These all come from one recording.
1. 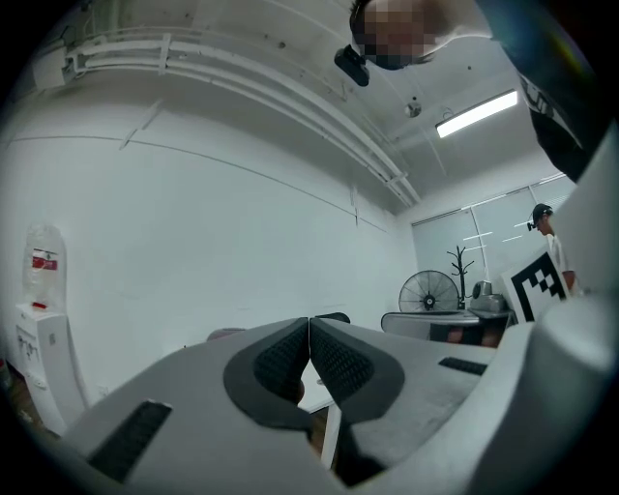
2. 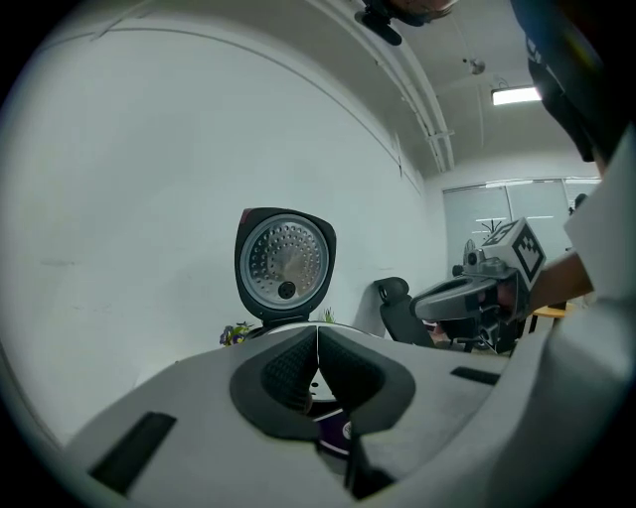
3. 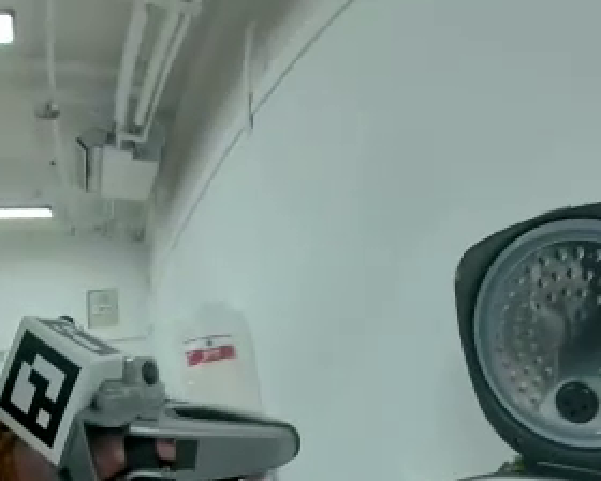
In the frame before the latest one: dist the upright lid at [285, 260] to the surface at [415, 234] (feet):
5.8
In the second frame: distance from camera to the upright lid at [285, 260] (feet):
1.2
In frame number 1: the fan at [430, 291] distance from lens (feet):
4.6
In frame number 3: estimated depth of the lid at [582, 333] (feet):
0.7
